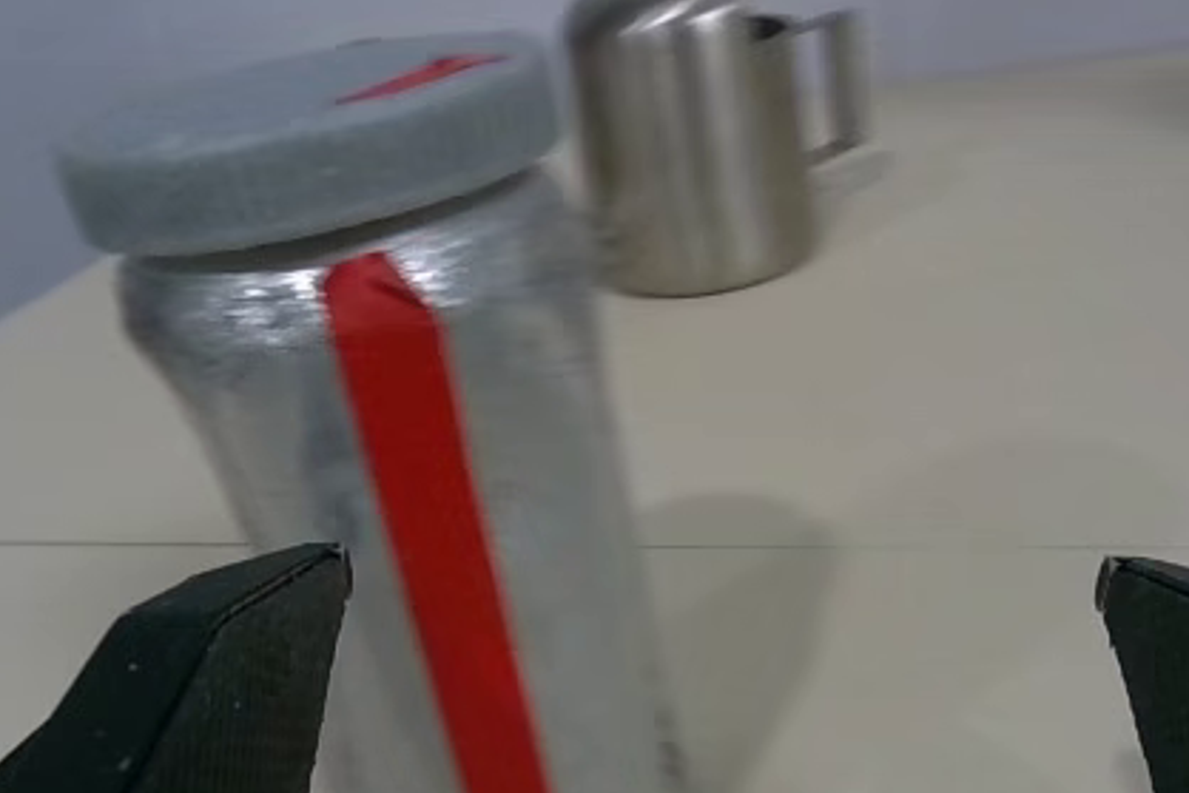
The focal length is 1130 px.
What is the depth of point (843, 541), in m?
0.256
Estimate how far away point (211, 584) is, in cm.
8.7
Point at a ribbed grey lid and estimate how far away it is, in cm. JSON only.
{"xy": [342, 137], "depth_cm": 11.4}
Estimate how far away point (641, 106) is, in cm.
38.0
